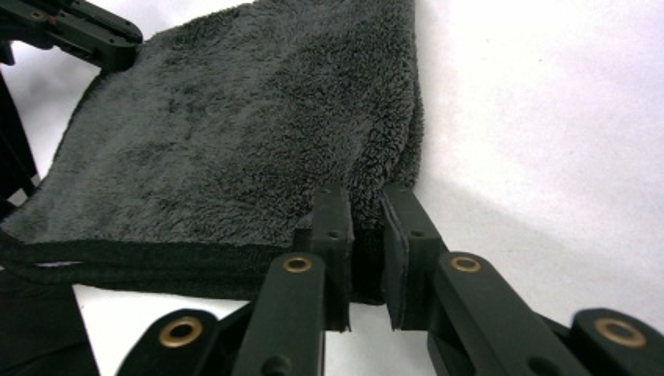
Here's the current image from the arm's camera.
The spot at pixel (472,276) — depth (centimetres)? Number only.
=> 6.3
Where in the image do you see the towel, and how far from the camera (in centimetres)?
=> (235,141), 12.9cm
